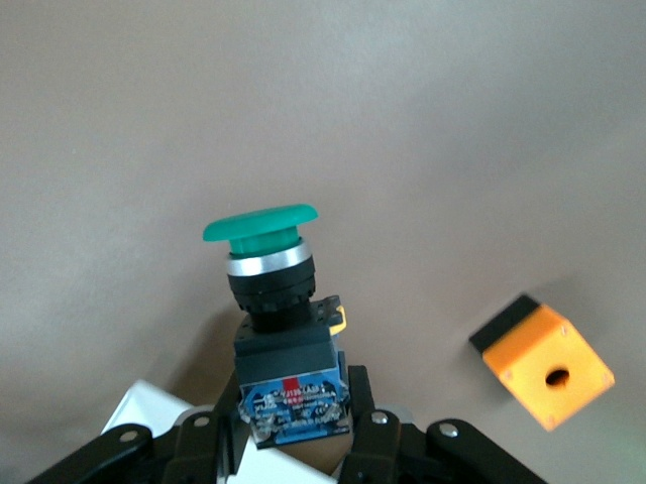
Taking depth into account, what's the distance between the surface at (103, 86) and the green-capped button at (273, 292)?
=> roughly 27.4 cm
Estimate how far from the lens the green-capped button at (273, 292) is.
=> Depth: 12.9 cm.
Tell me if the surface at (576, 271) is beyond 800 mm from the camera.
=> No.
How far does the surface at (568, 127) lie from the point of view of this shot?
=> About 33.3 cm.
